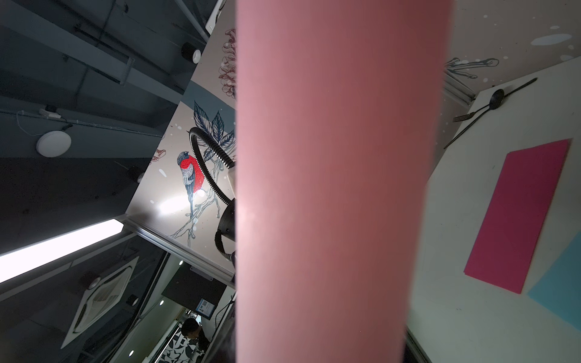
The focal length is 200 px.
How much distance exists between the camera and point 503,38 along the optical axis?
540 mm

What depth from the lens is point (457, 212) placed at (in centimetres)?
54.8

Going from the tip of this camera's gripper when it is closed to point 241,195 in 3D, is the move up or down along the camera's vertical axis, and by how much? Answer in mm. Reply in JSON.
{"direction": "up", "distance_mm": 46}

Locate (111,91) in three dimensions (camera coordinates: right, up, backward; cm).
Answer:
(-230.4, 105.0, -260.6)

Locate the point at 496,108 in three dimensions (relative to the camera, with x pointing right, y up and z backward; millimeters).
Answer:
(598, 192, -594)

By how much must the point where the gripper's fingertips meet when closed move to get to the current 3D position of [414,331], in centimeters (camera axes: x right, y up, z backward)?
(29.6, -29.7, -40.5)

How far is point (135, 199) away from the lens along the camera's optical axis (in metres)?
0.81

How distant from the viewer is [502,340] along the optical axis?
0.34 m

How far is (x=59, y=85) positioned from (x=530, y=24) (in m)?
3.41

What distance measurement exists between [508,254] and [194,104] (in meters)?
0.98

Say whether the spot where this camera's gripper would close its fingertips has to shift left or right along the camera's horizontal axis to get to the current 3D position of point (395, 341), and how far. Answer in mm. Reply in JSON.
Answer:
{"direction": "right", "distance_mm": 32}

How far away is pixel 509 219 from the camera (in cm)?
42.4

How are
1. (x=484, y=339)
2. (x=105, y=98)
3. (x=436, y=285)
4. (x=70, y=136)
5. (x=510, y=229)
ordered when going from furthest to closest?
(x=105, y=98), (x=70, y=136), (x=436, y=285), (x=510, y=229), (x=484, y=339)

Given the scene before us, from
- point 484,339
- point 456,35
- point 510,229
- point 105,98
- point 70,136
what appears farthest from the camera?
point 105,98

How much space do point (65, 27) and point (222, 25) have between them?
2249 mm

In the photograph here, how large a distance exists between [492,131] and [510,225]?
287 mm

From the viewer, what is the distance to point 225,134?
802 mm

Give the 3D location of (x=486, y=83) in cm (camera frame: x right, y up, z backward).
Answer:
(65.2, 29.9, -68.3)

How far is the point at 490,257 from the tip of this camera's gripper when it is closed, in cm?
53.5

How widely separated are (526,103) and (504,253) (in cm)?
38.0

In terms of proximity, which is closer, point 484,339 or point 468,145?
point 484,339

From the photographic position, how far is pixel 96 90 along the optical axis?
2.43 meters

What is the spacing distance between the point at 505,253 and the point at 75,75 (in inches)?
136.58

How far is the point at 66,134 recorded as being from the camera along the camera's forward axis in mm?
1840

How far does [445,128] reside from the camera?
775mm

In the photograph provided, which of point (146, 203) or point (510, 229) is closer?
point (510, 229)
